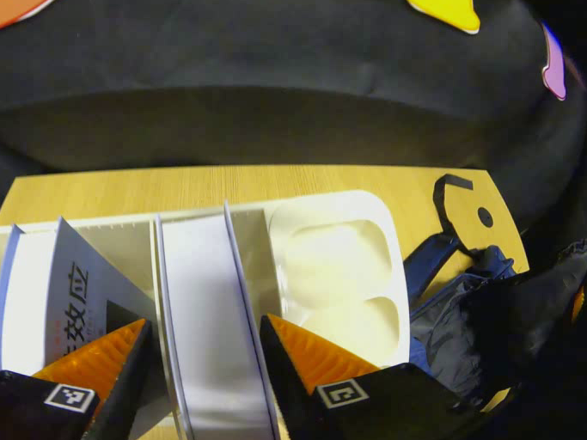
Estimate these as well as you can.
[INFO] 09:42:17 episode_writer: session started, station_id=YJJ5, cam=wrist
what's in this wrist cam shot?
A gripper with orange fingers is around a white book standing in a pale plastic tray, with another book to the left and a dark blue fabric bag to the right.

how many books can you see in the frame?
There are two books.

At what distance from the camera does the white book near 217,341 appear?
0.093 meters

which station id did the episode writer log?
YJJ5

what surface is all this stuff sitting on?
a light wood-look tabletop

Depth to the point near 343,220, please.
0.195 meters

